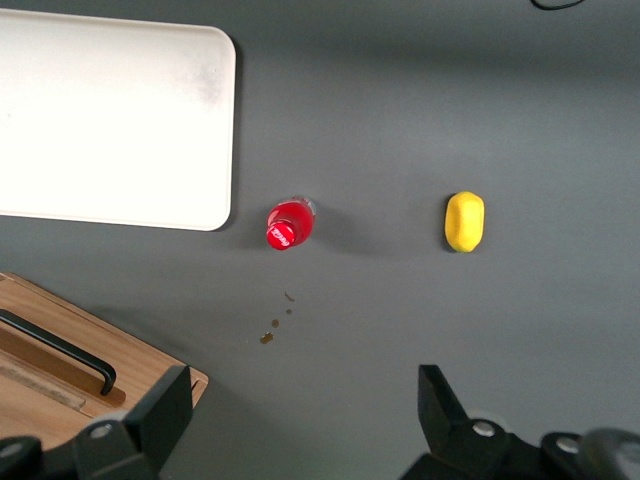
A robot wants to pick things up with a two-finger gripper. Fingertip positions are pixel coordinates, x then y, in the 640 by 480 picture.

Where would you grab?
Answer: [[266, 213], [312, 242]]

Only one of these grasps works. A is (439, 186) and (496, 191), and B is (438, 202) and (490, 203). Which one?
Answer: B

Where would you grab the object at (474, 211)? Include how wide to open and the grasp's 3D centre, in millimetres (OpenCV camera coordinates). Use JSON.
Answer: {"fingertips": [[434, 222], [490, 226]], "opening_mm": 79, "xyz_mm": [191, -22, 533]}

